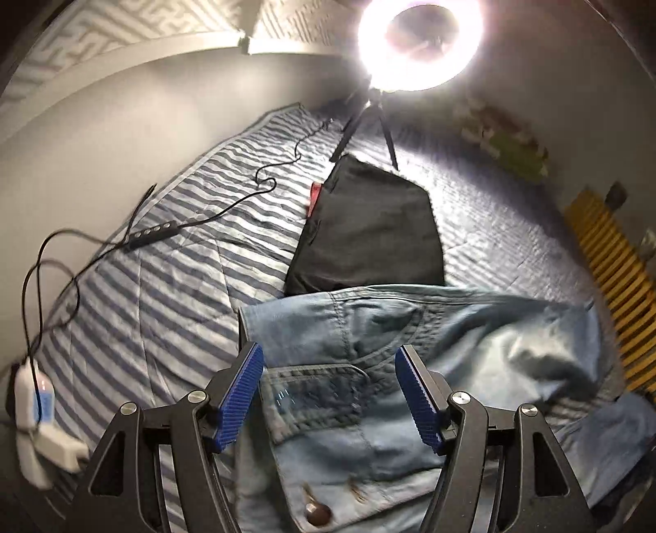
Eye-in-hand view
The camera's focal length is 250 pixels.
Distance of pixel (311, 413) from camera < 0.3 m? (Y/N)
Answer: Y
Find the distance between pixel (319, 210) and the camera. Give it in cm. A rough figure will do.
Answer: Roughly 32 cm.
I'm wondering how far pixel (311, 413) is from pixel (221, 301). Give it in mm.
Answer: I get 150 mm.
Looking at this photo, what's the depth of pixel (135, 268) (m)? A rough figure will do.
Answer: It's 0.24 m away.
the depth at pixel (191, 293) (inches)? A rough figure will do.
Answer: About 10 in from the camera.
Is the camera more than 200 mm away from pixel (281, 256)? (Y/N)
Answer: Y
